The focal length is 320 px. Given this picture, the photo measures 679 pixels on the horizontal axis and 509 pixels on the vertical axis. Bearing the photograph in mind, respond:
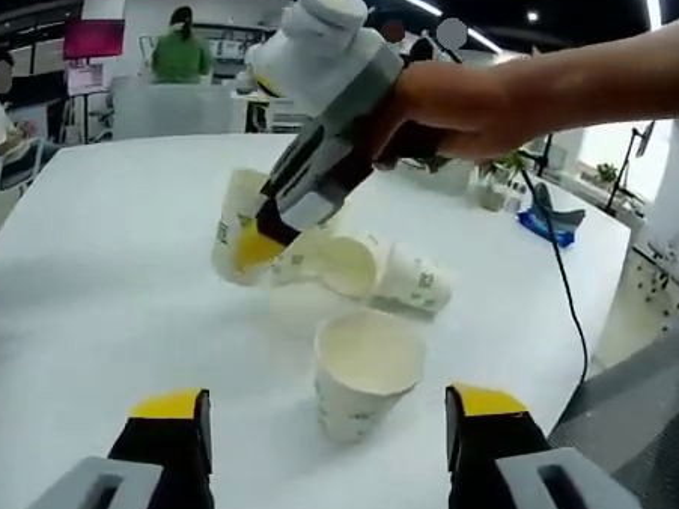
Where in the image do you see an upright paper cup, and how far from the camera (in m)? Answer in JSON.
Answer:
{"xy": [362, 374], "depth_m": 0.190}

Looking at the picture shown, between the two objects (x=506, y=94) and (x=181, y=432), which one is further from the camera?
(x=506, y=94)

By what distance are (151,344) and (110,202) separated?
377 millimetres

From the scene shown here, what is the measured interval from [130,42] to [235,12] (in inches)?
66.24

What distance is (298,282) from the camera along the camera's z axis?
1.285ft

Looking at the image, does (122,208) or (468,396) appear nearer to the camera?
(468,396)

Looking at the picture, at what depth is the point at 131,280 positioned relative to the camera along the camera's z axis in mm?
327

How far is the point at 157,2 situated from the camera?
9.482 ft

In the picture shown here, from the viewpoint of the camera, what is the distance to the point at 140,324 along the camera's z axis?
0.909ft

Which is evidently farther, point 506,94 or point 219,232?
point 219,232

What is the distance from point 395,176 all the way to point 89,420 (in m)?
0.908

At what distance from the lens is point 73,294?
0.909ft

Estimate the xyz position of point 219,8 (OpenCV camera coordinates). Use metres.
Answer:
(-1.776, -3.695, 3.488)

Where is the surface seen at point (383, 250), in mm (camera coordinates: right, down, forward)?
(53, -4, 387)

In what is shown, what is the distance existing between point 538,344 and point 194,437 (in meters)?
0.430

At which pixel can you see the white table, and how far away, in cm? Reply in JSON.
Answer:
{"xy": [92, 286], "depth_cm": 29.9}

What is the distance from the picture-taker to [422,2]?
11.737 feet

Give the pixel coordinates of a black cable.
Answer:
[571,306]

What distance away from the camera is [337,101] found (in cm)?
16.1

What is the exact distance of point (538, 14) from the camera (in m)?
2.946
